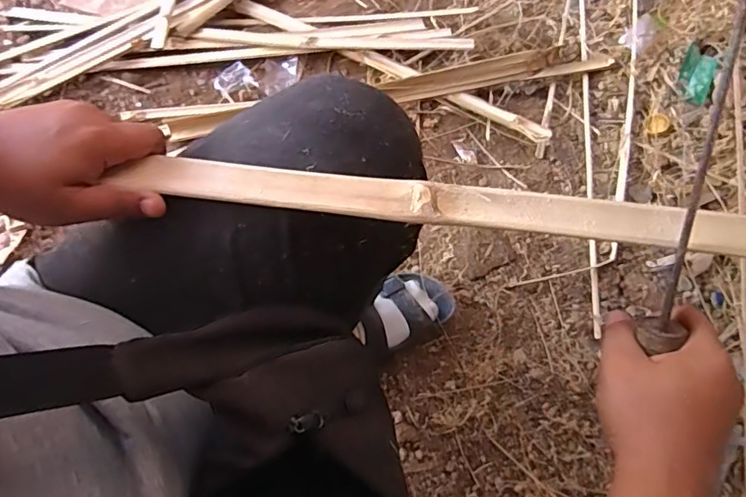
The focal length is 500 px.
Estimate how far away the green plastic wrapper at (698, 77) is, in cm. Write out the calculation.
Endpoints: (703, 52), (687, 102)
Actual span ≈ 9.6 cm
Span in pixels = sqrt((703 - 687)^2 + (102 - 52)^2) = 52 px
Depth = focal length * actual span / span in pixels = 500 * 9.6 / 52 = 92.3 cm
